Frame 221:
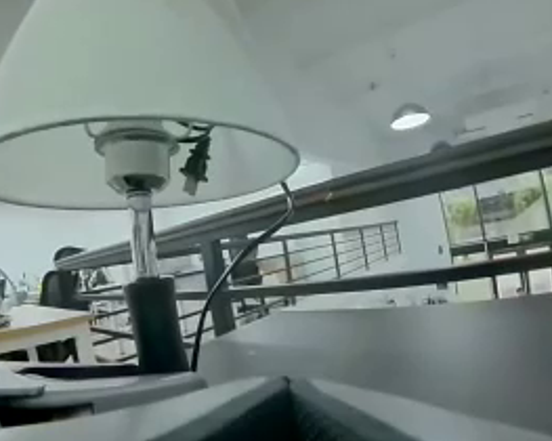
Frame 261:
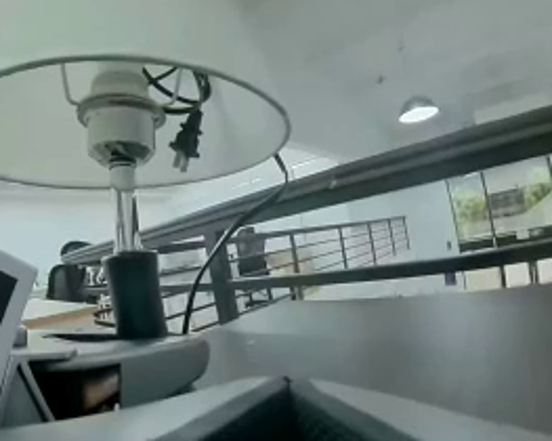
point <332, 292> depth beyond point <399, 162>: 11.1 feet
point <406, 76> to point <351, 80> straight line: 2.9 feet
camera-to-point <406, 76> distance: 14.7 feet
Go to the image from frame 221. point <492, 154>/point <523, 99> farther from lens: Point <523, 99>
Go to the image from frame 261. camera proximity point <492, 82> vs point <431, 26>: Point <431, 26>
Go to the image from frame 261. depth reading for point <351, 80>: 15.0 feet
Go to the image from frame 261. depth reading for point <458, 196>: 19.7 feet
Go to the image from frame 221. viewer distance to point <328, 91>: 15.6 feet
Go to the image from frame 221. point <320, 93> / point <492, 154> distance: 15.2 feet
